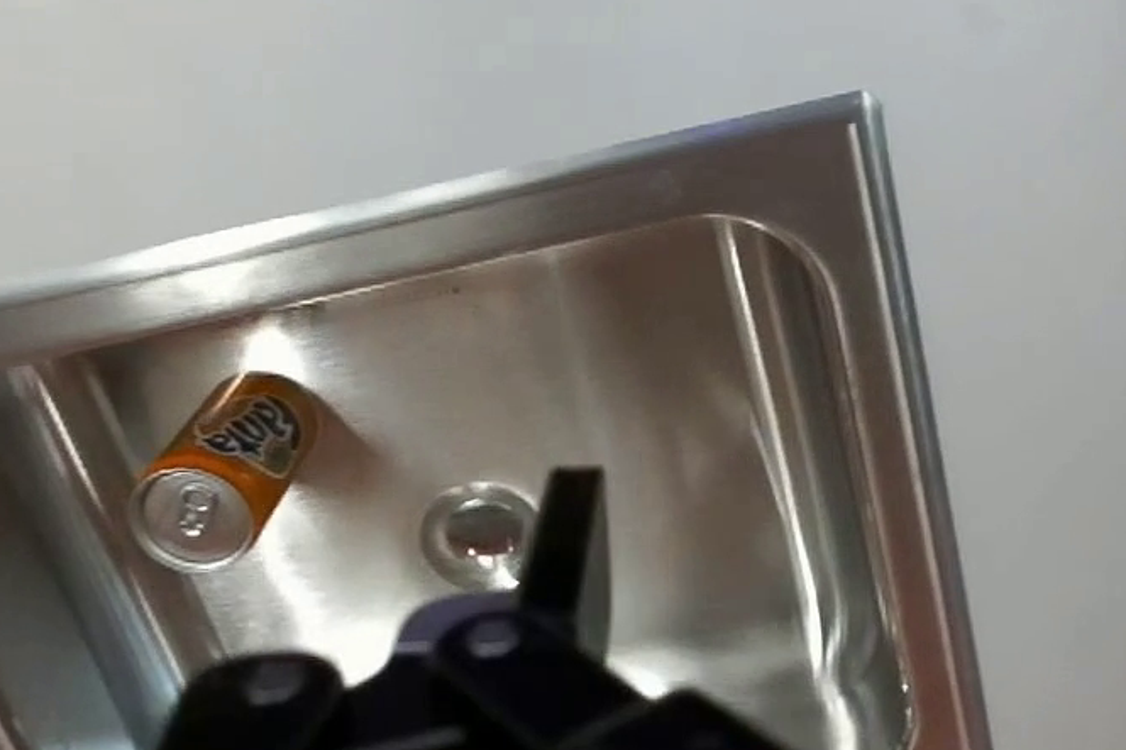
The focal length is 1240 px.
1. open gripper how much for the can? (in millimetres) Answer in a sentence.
The can measures 56mm across.
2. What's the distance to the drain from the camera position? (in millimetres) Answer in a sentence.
By my estimate, the drain is 683mm from the camera.
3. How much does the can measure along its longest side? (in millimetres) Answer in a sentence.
At its longest, the can measures roughly 109mm.
